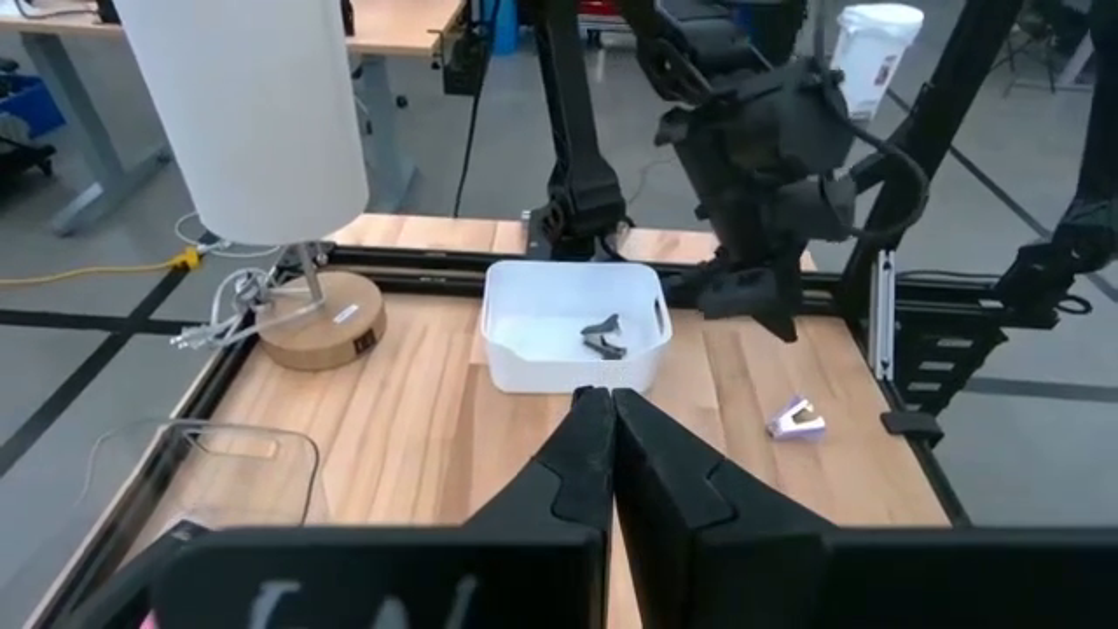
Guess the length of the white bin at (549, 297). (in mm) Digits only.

214

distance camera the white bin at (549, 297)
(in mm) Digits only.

678

